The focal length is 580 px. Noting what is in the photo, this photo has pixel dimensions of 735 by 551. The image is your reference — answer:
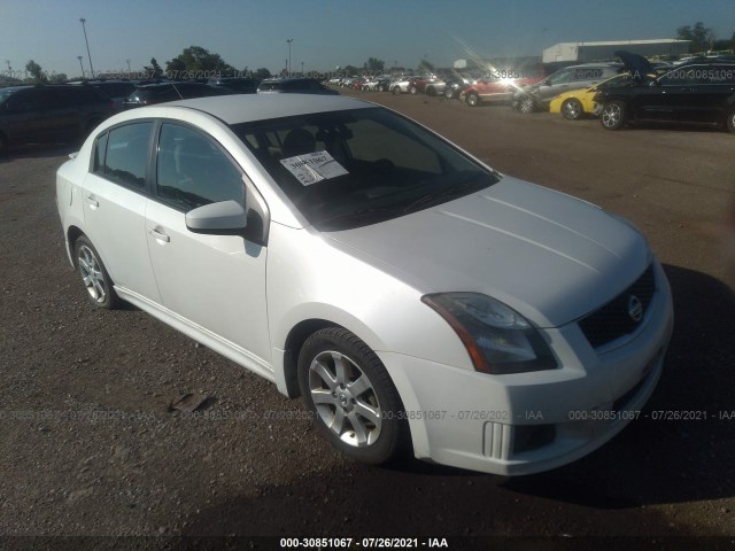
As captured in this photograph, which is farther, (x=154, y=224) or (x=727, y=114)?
(x=727, y=114)

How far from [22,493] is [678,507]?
302cm

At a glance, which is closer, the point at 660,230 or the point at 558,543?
the point at 558,543

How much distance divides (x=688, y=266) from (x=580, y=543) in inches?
133

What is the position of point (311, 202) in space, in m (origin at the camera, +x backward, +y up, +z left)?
(-3.01, 0.38, 0.29)

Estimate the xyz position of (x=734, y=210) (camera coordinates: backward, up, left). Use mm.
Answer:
(-6559, 739, -4178)

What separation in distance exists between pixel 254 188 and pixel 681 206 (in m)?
5.75

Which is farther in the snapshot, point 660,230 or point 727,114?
point 727,114

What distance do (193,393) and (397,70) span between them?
79104 millimetres

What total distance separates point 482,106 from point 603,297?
24032 mm

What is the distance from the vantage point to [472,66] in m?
38.7

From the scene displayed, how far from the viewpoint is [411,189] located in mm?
3361

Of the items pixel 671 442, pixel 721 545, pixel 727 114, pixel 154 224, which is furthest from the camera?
pixel 727 114

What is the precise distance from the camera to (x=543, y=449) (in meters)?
2.36

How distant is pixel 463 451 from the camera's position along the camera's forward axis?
240 cm

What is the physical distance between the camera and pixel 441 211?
10.2 feet

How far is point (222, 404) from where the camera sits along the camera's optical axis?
340 cm

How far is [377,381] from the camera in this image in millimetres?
2490

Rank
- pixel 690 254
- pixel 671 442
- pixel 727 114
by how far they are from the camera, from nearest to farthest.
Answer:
pixel 671 442 < pixel 690 254 < pixel 727 114

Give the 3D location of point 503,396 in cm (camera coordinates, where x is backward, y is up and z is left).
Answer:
(-222, -47, -52)

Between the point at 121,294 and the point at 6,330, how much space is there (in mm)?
1034

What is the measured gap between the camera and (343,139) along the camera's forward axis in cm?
368

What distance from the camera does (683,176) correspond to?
8383 millimetres
